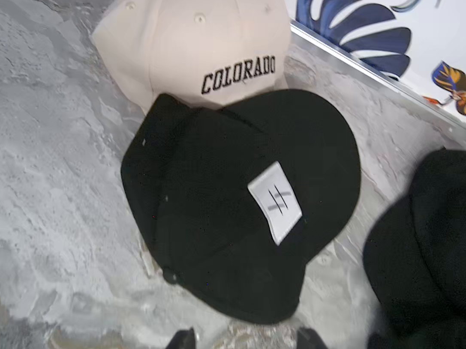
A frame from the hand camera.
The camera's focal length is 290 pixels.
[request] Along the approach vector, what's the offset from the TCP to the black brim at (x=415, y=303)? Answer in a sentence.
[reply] The along-axis distance from the fingertips to the black brim at (x=415, y=303) works out to 168 mm.
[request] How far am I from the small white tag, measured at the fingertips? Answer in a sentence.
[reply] The distance separating the small white tag from the fingertips is 144 mm.
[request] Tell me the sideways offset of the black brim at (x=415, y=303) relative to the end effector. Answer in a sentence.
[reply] Lining my fingers up with the black brim at (x=415, y=303) takes a sideways move of 187 mm right.
